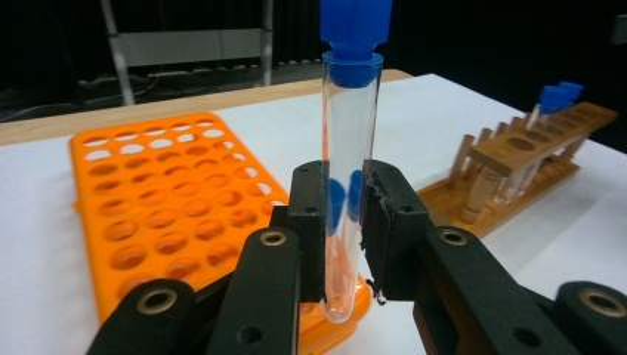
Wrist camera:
[INFO] measured depth of the point at 436,264 (inches): 2.6
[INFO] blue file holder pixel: no blue file holder visible
[INFO] closer one (the point at 135,82, the blue cap located at 355,30): blue cap located at 355,30
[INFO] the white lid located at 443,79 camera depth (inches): not in view
[INFO] depth at the point at 305,145 (inches): 15.1
[INFO] d(the point at 25,51, the orange rack located at 163,193) (inches): 65.5
